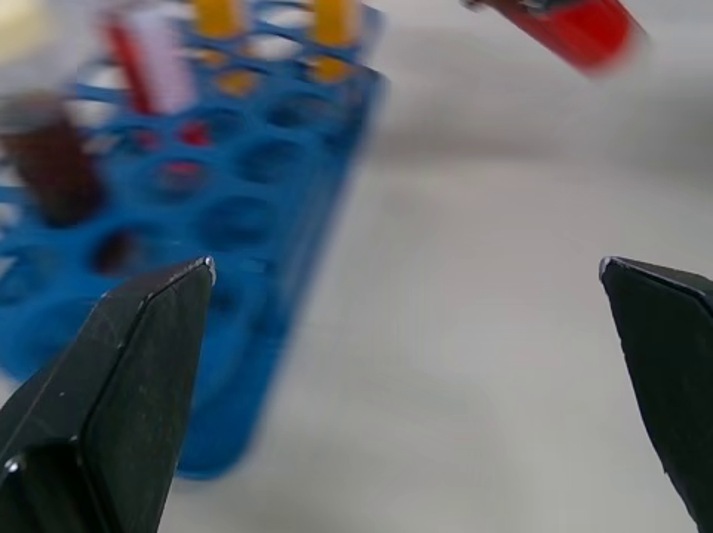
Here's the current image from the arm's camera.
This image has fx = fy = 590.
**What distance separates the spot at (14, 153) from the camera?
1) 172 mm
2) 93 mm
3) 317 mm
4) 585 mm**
1

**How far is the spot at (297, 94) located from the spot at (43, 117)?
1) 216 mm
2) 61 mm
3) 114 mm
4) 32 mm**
3

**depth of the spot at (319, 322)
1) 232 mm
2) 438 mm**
1

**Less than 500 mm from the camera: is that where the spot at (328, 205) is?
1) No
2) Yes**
2

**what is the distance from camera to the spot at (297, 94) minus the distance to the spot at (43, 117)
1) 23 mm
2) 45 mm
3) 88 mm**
3

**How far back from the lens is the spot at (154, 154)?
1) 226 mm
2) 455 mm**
1

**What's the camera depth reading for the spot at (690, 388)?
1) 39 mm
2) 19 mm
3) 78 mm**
3

